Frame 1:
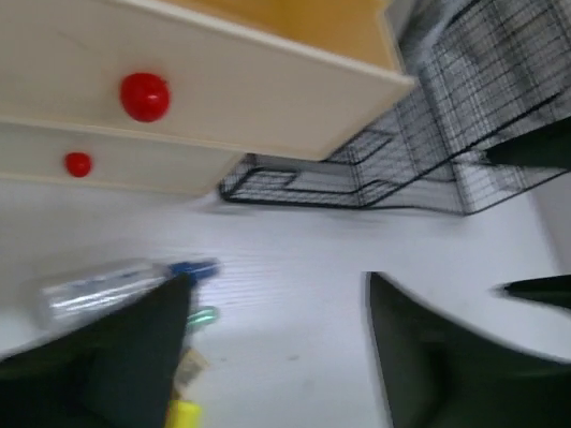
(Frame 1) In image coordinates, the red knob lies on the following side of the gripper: left.
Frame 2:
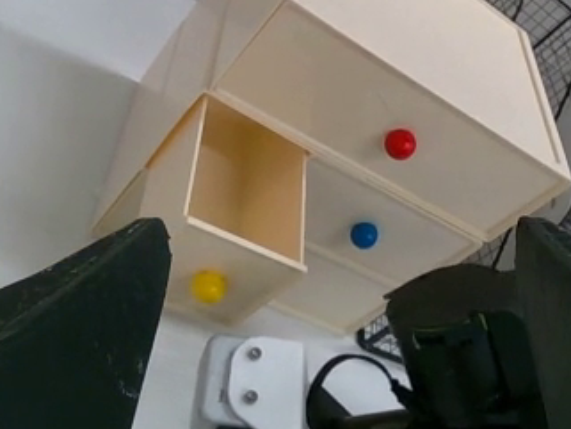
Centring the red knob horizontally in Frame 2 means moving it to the left.
